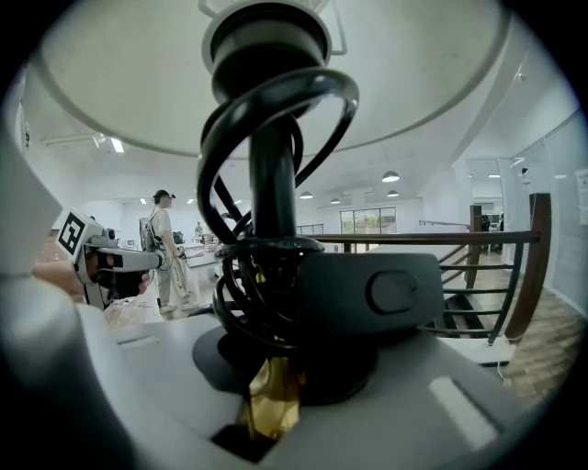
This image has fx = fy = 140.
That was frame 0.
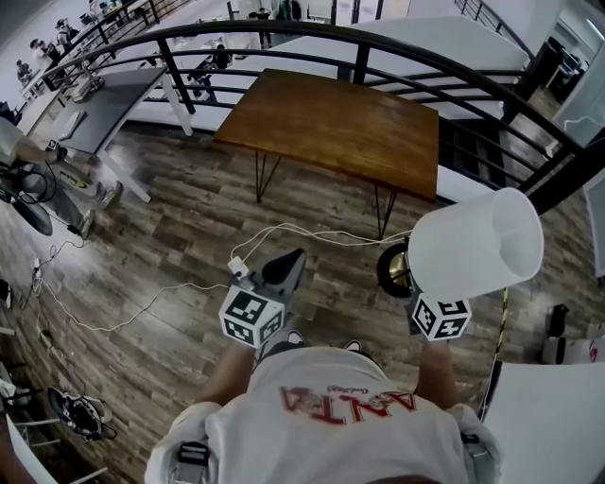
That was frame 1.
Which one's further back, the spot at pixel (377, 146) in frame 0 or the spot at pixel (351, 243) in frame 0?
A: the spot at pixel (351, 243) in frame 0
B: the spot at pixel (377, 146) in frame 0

B

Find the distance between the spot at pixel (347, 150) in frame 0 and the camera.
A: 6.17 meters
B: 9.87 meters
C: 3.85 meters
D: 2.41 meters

C

